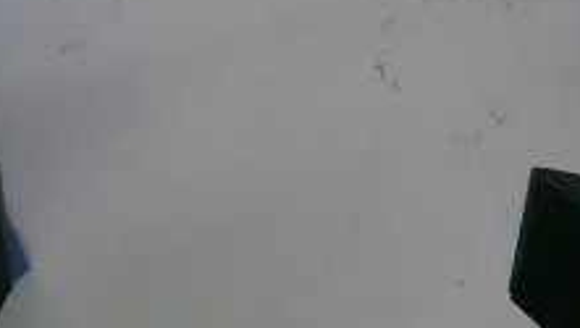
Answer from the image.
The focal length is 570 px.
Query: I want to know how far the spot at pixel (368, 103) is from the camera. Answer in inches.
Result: 10.7 inches or so.
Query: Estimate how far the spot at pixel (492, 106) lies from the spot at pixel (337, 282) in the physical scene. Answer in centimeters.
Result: About 10.9 centimeters.
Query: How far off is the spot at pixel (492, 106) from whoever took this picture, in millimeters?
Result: About 282 millimeters from the camera.
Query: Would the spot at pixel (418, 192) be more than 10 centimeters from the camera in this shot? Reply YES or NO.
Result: YES
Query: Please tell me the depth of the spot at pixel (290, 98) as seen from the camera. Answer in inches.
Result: About 10.4 inches.
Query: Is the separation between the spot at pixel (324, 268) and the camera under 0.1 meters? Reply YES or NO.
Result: NO
